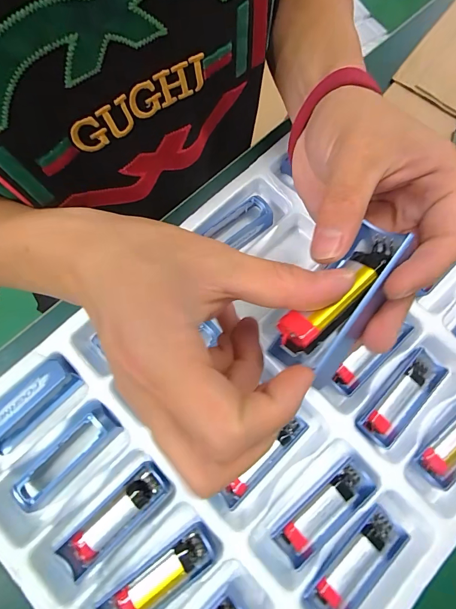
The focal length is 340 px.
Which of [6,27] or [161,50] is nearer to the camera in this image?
[6,27]

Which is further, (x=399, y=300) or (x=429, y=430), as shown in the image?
(x=429, y=430)

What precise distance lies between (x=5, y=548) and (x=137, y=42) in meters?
0.325

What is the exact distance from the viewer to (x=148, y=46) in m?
0.188

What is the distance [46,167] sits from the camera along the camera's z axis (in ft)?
0.689

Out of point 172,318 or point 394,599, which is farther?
point 394,599

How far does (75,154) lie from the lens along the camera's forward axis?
216mm

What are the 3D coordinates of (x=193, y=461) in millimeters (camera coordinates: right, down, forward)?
(-13, 59, 126)

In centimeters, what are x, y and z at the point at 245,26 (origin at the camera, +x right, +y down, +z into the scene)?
(1.1, -17.9, 21.5)

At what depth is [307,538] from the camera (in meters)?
0.234

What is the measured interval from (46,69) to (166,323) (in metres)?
0.154

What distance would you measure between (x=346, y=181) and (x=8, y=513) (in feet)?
0.993

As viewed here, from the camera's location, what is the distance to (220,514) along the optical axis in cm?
24.1

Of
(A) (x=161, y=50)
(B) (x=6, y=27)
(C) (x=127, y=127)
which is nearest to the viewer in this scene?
(B) (x=6, y=27)

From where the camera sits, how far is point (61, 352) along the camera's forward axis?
0.861ft

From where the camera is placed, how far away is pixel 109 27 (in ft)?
0.561

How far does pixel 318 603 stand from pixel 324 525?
2.01 inches

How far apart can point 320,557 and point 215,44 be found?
347 millimetres

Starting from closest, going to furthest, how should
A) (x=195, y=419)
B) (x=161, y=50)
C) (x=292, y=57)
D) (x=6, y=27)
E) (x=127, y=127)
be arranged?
(x=195, y=419) → (x=6, y=27) → (x=161, y=50) → (x=127, y=127) → (x=292, y=57)

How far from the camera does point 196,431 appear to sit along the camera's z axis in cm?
11.2

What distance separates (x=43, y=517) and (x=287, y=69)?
379 millimetres

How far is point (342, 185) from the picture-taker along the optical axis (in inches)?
6.01

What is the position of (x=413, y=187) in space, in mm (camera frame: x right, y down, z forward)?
(93, -59, 167)
